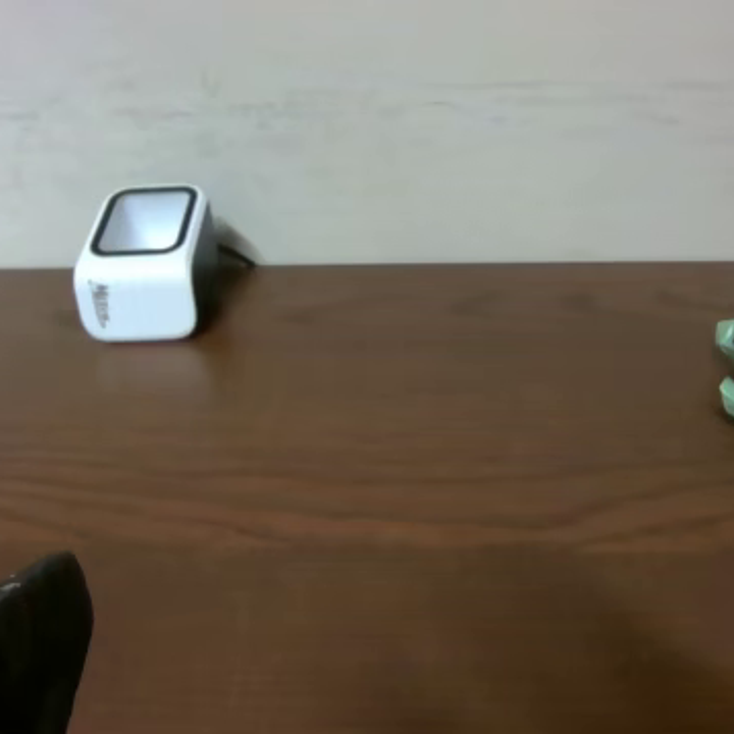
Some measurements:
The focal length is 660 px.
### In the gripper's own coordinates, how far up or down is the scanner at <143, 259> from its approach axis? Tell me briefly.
The gripper should go 5.9 cm down.

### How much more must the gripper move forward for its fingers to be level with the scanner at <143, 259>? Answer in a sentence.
The approach-axis offset between the TCP and the scanner at <143, 259> is 39.4 cm.

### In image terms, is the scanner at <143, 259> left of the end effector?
yes

